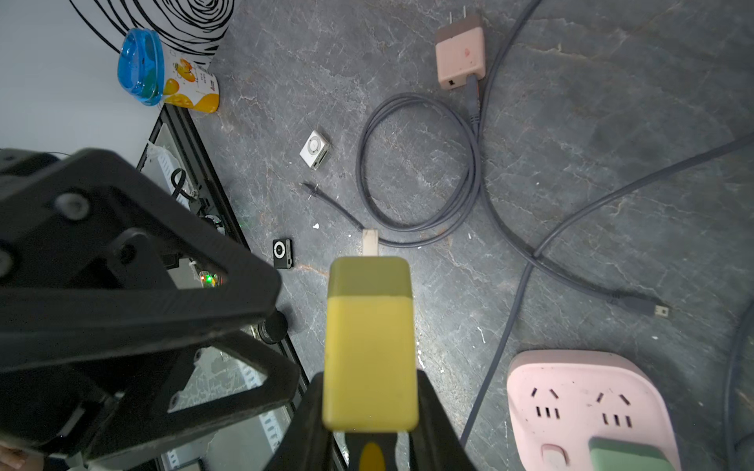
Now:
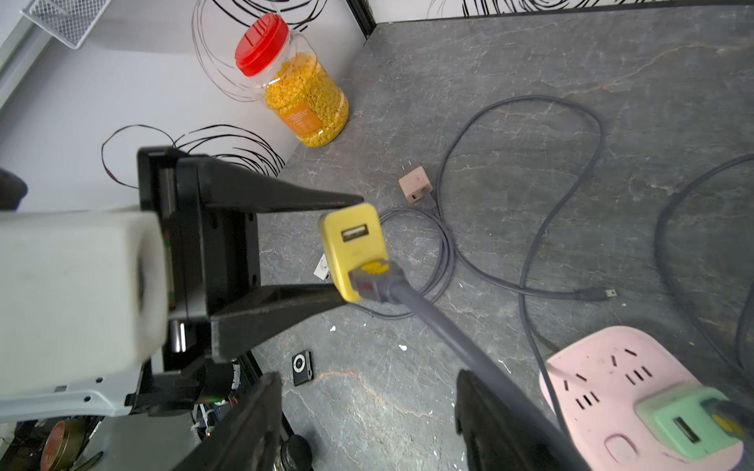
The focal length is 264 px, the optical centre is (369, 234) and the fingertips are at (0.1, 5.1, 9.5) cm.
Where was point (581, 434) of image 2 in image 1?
[525, 432]
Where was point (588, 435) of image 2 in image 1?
[530, 435]
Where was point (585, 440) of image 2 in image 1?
[526, 437]
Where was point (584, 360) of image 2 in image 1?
[567, 382]
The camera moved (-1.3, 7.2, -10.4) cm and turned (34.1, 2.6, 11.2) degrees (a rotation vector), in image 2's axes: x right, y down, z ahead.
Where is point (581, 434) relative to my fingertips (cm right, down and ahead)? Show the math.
Same point in image 1: (525, 432)
Lens distortion: small
With the camera's turn undone = (525, 432) rotated by (-34.1, -2.6, -11.2) degrees = (783, 832)
Parallax in y = 832 - 434 = 398 px
Pixels from centre = 832 - 234 = 598 px
Depth = (focal length * move down - pixels from centre * move ahead) / parallax = (264 * 7.2 - 598 * (-10.4)) / 398 = (1900.8 - (-6219.2)) / 398 = 8120 / 398 = 20.4 cm
Right of the camera: about 16.5 cm
Down from the camera: about 14.4 cm
Offset = (right, down, depth) - fingertips = (16.5, 14.4, 20.4) - (0.1, 5.1, 9.5) = (16.4, 9.3, 10.9) cm
Would closing now pinch that exact spot? no
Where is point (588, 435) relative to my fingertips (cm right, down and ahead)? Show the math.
Same point in image 1: (530, 435)
Lens distortion: small
With the camera's turn undone = (530, 435) rotated by (-34.1, -2.6, -11.2) degrees = (799, 841)
Parallax in y = 841 - 435 = 406 px
Pixels from centre = 841 - 234 = 607 px
Depth = (focal length * move down - pixels from centre * move ahead) / parallax = (264 * 7.2 - 607 * (-10.4)) / 406 = (1900.8 - (-6312.8)) / 406 = 8213.6 / 406 = 20.2 cm
Right of the camera: about 16.8 cm
Down from the camera: about 14.4 cm
Offset = (right, down, depth) - fingertips = (16.8, 14.4, 20.2) - (0.1, 5.1, 9.5) = (16.7, 9.3, 10.7) cm
Would closing now pinch that exact spot? no
